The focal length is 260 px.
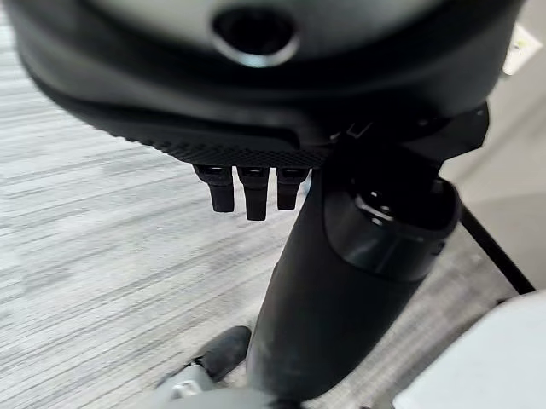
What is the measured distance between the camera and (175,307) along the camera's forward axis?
0.577 m

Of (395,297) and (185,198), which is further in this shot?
(185,198)

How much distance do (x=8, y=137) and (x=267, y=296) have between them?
927mm

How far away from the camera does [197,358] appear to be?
0.537 meters

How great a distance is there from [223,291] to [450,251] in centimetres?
72.0

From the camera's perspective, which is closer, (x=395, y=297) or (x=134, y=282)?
(x=395, y=297)

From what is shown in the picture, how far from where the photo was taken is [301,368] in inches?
3.62

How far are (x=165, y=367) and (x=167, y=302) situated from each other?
12.7 cm

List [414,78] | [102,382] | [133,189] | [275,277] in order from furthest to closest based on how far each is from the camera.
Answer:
[133,189], [102,382], [275,277], [414,78]

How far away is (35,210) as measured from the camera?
1.958 feet

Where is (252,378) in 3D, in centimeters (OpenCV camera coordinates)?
(-1.5, 7.2, 11.4)

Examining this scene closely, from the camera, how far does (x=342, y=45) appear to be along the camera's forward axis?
4.6cm

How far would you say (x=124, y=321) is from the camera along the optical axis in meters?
0.546

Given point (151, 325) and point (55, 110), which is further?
point (55, 110)

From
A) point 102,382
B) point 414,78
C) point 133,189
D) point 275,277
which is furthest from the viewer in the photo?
point 133,189

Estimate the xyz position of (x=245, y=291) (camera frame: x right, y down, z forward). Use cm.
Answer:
(-9.7, 18.7, 62.5)

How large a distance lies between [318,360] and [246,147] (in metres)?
0.073

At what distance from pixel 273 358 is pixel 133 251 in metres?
0.615

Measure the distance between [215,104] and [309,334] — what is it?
0.072m

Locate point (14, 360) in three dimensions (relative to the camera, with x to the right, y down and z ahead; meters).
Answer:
(-0.516, 0.279, 0.479)

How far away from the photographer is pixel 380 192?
63mm

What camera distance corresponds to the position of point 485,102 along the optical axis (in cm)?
6.3

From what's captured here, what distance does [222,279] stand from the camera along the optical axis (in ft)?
2.046
